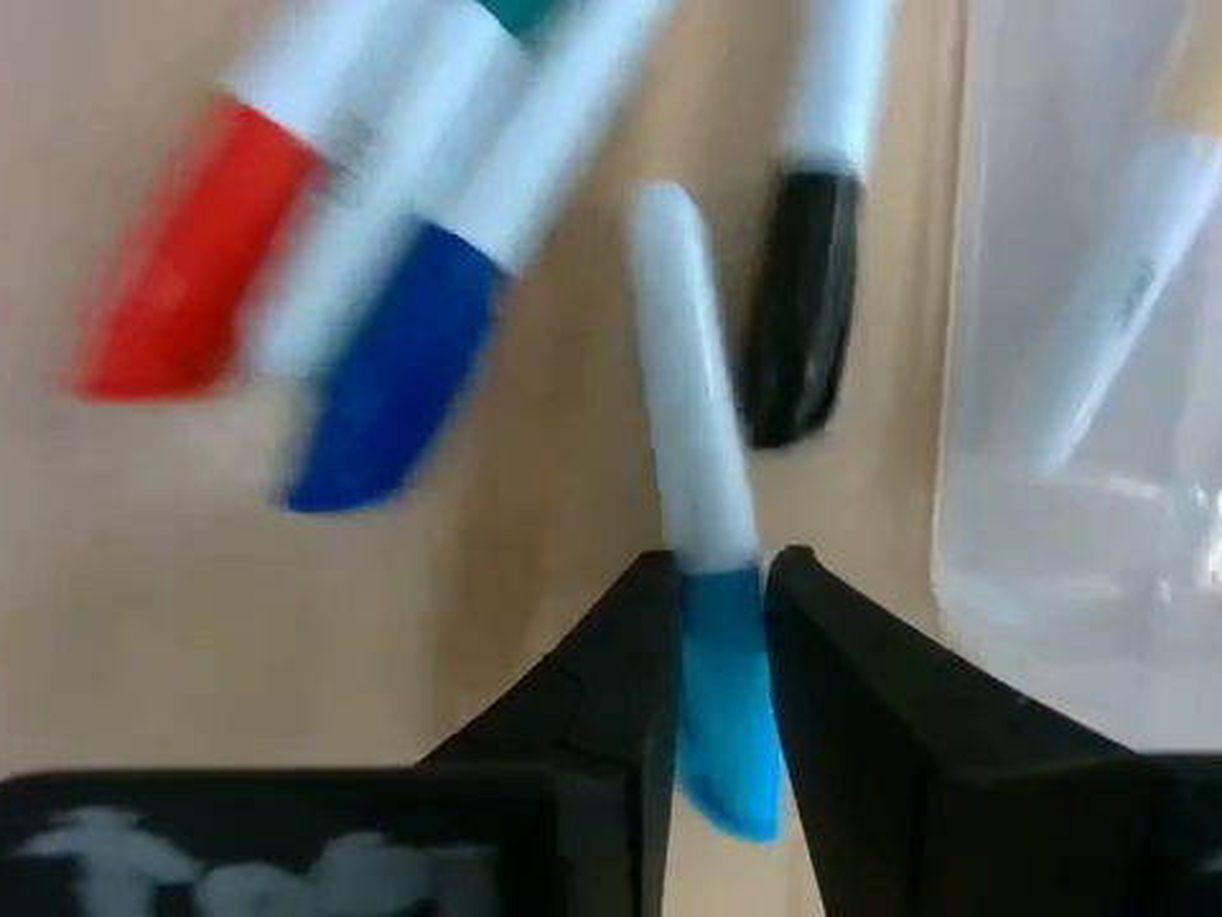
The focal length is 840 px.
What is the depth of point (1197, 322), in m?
0.134
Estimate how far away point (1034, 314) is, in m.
0.128
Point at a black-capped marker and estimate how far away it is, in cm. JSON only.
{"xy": [805, 322], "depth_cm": 10.8}
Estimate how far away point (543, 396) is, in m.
0.113
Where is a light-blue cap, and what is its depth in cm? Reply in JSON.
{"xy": [726, 694], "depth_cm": 10.4}
